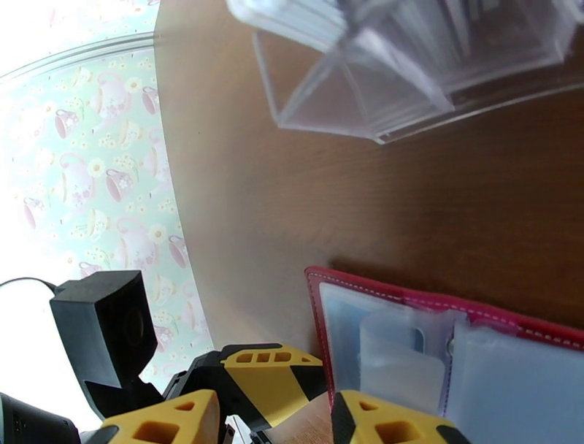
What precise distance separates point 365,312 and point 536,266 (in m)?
0.07

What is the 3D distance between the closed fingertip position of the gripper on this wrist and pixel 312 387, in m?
0.09

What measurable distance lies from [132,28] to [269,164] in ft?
1.81

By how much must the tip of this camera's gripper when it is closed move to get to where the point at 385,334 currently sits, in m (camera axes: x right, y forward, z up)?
(0.033, 0.014, 0.015)

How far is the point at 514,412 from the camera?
2.27 inches

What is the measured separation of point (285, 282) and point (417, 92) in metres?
0.14

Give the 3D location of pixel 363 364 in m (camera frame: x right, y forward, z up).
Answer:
(0.032, 0.121, -0.052)

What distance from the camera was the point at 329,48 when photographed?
0.10m

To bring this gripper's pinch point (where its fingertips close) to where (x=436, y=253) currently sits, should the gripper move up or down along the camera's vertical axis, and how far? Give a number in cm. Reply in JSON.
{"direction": "up", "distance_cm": 4.5}

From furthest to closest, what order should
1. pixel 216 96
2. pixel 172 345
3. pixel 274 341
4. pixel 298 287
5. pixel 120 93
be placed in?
pixel 172 345, pixel 120 93, pixel 274 341, pixel 216 96, pixel 298 287

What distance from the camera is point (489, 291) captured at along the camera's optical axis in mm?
71

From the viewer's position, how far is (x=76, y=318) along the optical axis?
3.90 inches

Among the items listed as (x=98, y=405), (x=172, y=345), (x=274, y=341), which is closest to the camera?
(x=98, y=405)

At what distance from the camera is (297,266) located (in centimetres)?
17.2

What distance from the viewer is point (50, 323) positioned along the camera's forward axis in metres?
0.46

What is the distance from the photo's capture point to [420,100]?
0.244 feet

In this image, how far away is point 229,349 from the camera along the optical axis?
0.615ft

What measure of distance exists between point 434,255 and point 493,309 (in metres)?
0.03

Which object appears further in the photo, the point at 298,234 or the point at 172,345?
the point at 172,345

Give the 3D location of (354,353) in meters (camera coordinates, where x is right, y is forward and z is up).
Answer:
(0.029, 0.125, -0.048)

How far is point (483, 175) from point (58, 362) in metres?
0.72

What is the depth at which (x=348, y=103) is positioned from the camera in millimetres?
101

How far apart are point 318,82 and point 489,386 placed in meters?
0.12

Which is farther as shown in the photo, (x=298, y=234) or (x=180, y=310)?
(x=180, y=310)

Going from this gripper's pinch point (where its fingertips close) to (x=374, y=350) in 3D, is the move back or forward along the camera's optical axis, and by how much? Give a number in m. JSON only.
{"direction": "forward", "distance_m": 0.022}

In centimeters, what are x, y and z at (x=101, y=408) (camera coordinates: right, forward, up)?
(-9.2, 11.2, -8.3)
